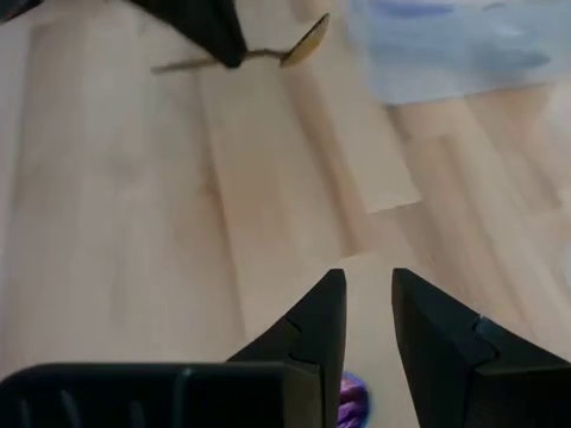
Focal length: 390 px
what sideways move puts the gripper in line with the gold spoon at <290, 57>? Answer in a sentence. To be in line with the gold spoon at <290, 57>, the fingertips should slide 5.1 cm left.
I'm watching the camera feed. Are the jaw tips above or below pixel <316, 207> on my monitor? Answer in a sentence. The jaw tips appear below pixel <316, 207> in the image.
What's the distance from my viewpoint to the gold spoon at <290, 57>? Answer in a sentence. The gold spoon at <290, 57> sits 33.2 cm from the camera.
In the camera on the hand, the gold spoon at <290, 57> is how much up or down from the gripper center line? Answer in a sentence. In the end effector frame, the vertical misalignment between the approach axis and the gold spoon at <290, 57> is 6.6 cm up.
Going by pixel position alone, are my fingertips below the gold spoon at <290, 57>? Yes.
